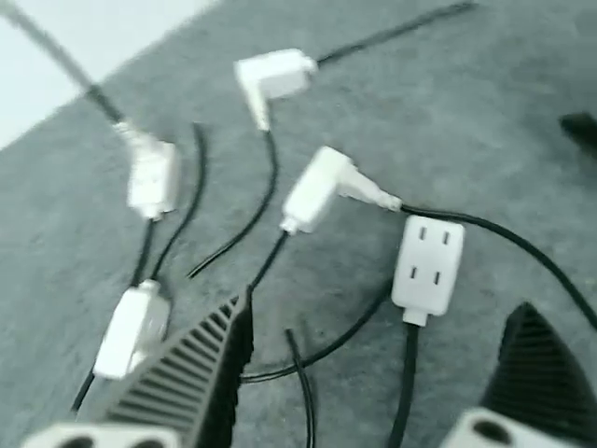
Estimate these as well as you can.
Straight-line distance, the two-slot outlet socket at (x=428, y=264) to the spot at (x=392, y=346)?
0.046 m
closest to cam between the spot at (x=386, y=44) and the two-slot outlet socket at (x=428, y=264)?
the two-slot outlet socket at (x=428, y=264)
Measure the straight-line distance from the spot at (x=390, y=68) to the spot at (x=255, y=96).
0.094 m
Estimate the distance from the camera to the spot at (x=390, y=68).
0.284 m
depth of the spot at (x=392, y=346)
0.215 m
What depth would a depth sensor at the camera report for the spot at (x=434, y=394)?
0.202 m
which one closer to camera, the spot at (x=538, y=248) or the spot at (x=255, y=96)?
the spot at (x=538, y=248)
